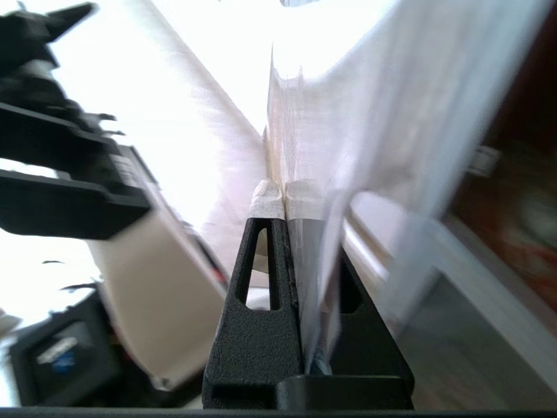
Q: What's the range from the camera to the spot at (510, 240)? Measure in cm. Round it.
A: 41 cm
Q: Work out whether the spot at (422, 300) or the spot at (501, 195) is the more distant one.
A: the spot at (422, 300)
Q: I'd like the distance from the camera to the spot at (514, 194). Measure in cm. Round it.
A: 38 cm
